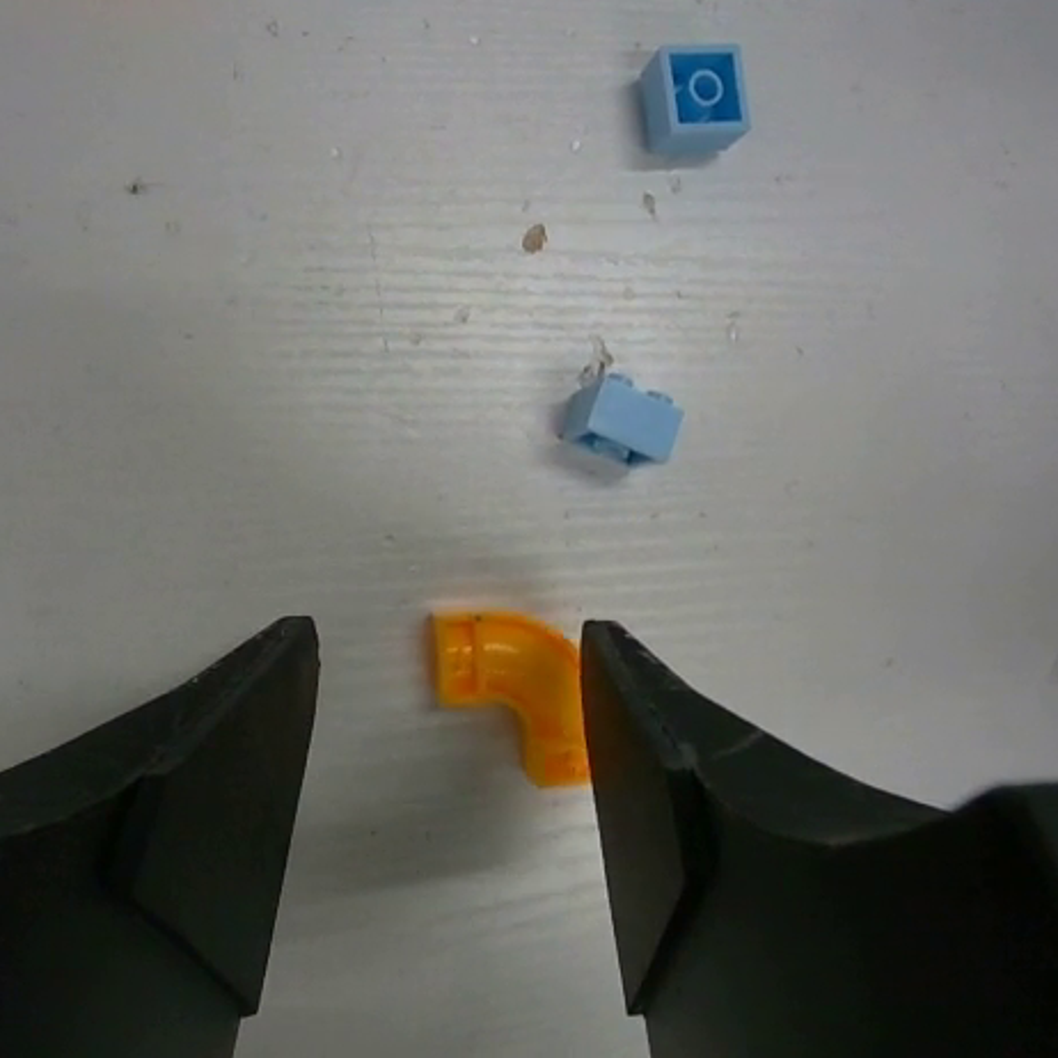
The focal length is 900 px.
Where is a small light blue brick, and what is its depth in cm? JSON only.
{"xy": [697, 106], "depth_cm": 16.3}
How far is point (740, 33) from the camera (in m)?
0.18
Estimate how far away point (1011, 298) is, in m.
0.19
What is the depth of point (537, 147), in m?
0.17
